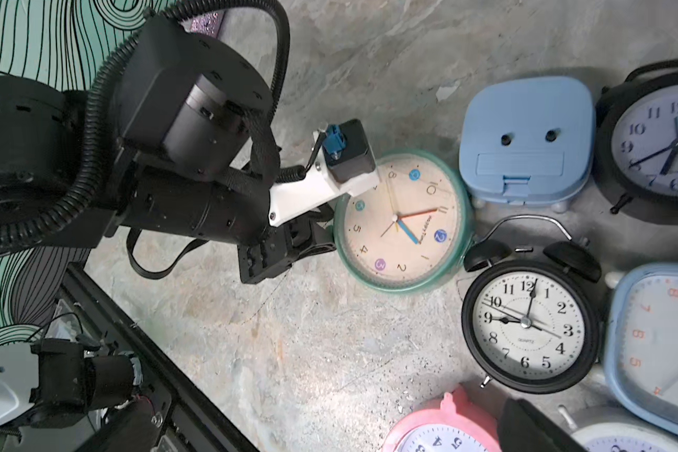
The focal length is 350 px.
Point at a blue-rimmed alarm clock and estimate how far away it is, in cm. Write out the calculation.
Location: (531, 119)
Edge pixels: (522, 204), (531, 78)
Span in pixels = sqrt((531 - 522)**2 + (204 - 78)**2) = 126 px
Actual span ~ 9.6 cm
Depth = focal length * actual span / span in pixels = 350 * 9.6 / 126 = 26.7 cm
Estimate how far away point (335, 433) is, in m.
0.331
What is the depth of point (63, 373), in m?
0.403
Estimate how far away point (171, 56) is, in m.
0.174
